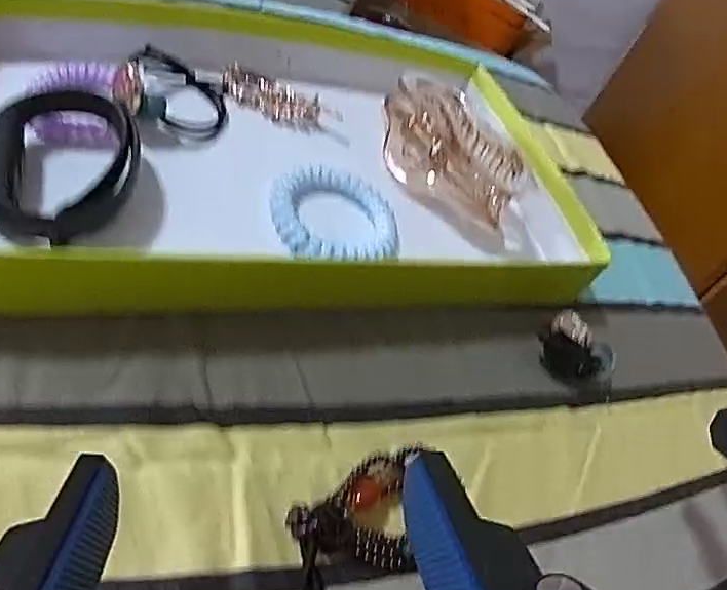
> Verify: the gold clip at 277,102 has smaller depth from the camera than the lime-green tray at 247,288. Reply YES or NO.
NO.
> Relative to the camera, is the spot at pixel 599,97 farther off than the spot at pixel 461,319? Reply YES or NO.
YES.
> Estimate depth: the spot at pixel 662,65.
I'd say 1143 millimeters.
> What's the camera's distance to the spot at pixel 485,24?
That's 1171 millimeters.
> Kindly provide the distance between the lime-green tray at 247,288 and the spot at pixel 395,472.
Somewhere around 74 millimeters.
